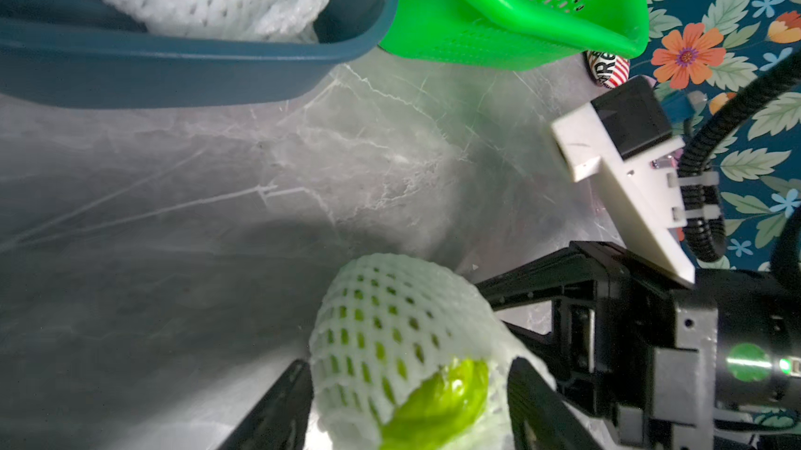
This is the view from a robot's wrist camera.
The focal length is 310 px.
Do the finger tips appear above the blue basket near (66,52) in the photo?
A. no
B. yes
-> A.
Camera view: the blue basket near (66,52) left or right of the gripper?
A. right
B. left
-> B.
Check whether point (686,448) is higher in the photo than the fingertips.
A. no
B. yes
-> A.
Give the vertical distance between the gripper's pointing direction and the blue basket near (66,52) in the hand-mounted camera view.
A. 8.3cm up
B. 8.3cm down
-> A.
